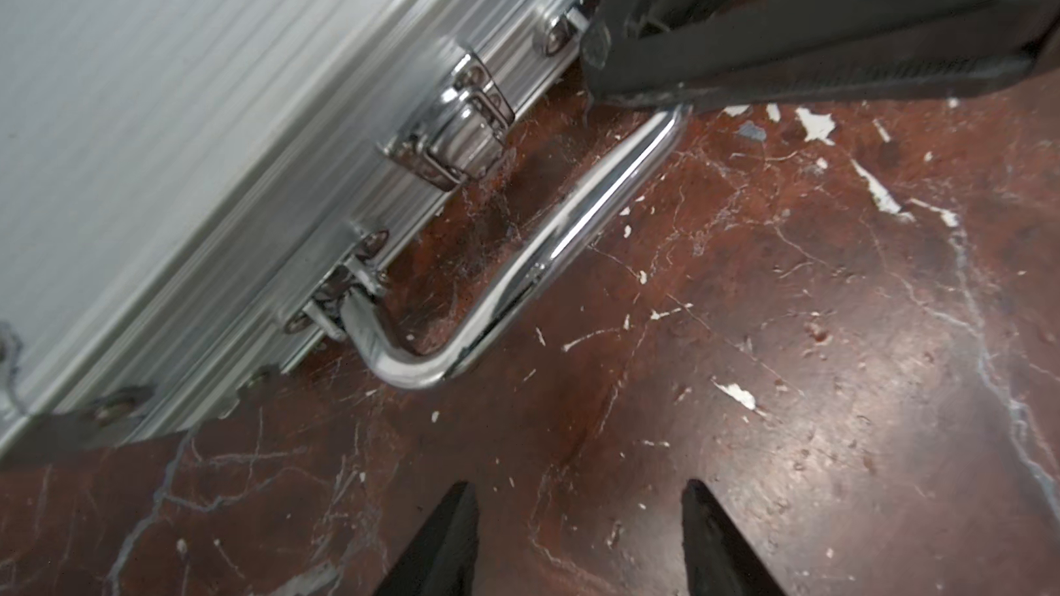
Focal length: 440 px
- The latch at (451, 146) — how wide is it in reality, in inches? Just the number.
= 1.1
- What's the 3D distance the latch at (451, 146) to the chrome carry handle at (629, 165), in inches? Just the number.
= 1.7
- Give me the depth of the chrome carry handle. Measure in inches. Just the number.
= 4.0
